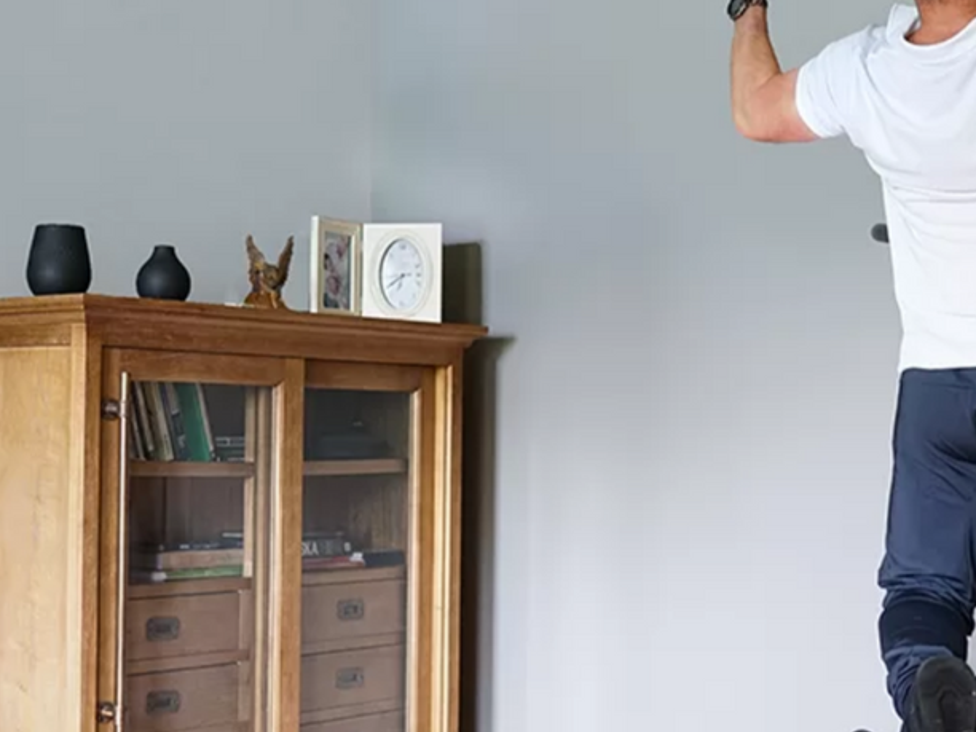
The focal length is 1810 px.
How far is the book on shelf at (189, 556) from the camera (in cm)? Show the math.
Edges: (133, 559), (245, 556)
Actual size ≈ 21.5 cm
Size in pixels = √((245 - 133)² + (559 - 556)²) = 112 px
Depth = focal length · actual size / size in pixels = 1810 · 21.5 / 112 = 347.5 cm
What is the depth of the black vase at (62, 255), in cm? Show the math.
Edges: (58, 223), (58, 295)
Actual size ≈ 13.0 cm
Size in pixels = 295 - 223 = 72 px
Depth = focal length · actual size / size in pixels = 1810 · 13.0 / 72 = 326.8 cm
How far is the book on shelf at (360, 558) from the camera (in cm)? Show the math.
Edges: (301, 556), (405, 555)
Actual size ≈ 22.1 cm
Size in pixels = √((405 - 301)² + (556 - 555)²) = 104 px
Depth = focal length · actual size / size in pixels = 1810 · 22.1 / 104 = 384.6 cm
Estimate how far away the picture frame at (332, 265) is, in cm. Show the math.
Edges: (336, 219), (333, 314)
Actual size ≈ 20.9 cm
Size in pixels = √((336 - 333)² + (314 - 219)²) = 95 px
Depth = focal length · actual size / size in pixels = 1810 · 20.9 / 95 = 398.2 cm
